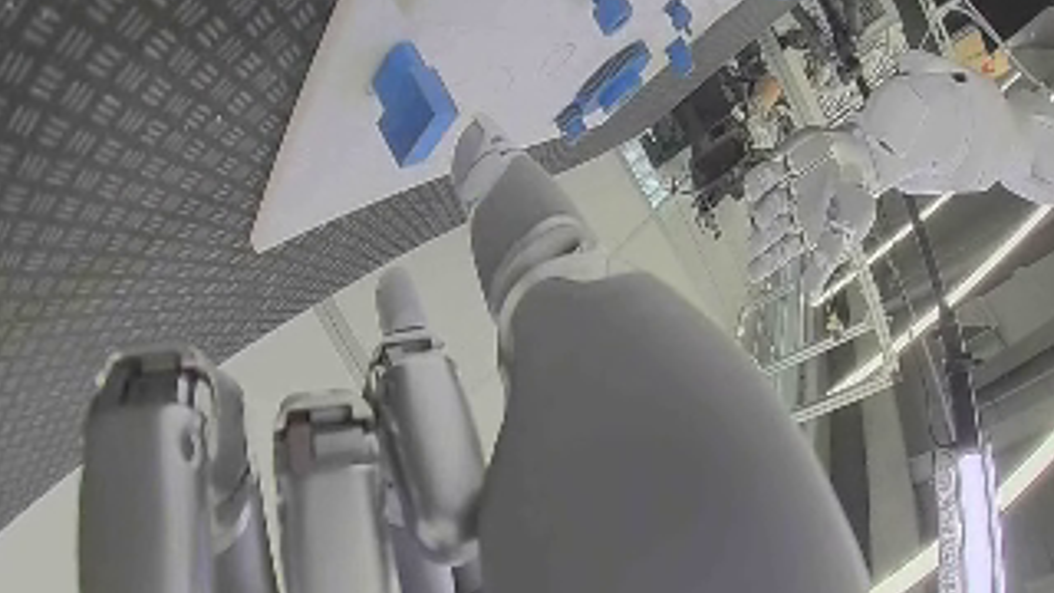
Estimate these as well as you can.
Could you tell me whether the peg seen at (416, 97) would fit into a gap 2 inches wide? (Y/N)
Y

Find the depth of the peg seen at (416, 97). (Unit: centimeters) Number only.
12.2

